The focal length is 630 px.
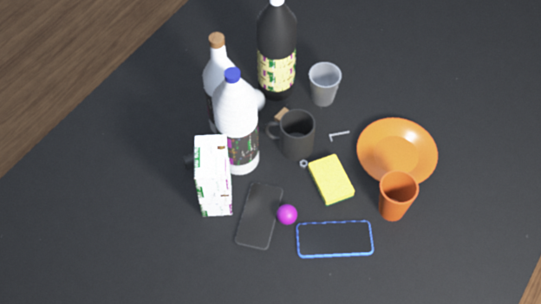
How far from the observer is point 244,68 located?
1.573 metres

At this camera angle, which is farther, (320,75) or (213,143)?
(320,75)

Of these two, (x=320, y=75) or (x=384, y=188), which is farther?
(x=320, y=75)

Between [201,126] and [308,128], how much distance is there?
0.254 m

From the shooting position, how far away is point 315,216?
1.358 m

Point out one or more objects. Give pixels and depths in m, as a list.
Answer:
- cup (324, 79): 1.506 m
- phone (334, 239): 1.321 m
- plate (397, 149): 1.442 m

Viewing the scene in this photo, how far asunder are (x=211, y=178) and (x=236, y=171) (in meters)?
0.185

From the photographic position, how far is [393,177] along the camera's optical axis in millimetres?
1310

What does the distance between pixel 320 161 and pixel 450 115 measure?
35.4 cm

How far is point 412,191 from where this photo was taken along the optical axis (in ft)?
4.273

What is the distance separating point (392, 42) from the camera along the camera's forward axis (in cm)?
161.9

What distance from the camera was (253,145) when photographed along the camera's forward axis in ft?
4.402

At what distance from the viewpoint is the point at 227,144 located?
131.1 cm

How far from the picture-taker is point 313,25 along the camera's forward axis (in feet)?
5.413

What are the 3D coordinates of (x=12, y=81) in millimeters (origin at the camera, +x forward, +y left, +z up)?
(2593, 1054, 288)

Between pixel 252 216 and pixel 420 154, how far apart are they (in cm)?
41.6

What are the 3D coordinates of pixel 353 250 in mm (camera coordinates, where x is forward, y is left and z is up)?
(1308, -173, -207)
